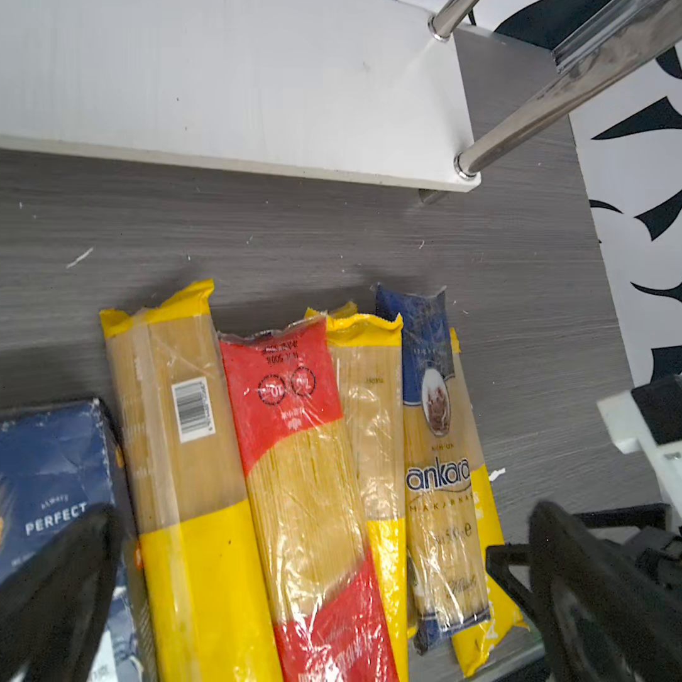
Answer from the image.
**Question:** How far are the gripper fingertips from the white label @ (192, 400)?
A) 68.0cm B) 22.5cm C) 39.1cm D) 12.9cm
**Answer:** B

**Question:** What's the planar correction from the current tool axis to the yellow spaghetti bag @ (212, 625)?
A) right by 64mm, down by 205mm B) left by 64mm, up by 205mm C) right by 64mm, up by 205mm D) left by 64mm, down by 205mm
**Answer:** D

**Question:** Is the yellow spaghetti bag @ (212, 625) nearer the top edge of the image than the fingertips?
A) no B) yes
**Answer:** A

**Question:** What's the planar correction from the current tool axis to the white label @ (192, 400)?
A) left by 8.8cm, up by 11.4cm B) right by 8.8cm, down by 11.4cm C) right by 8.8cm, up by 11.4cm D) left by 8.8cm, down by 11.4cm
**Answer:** D

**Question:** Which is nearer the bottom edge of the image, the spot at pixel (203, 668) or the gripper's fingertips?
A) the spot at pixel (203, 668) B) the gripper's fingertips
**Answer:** A

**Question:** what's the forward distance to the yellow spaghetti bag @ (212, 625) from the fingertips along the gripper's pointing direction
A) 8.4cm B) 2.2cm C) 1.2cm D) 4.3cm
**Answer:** A

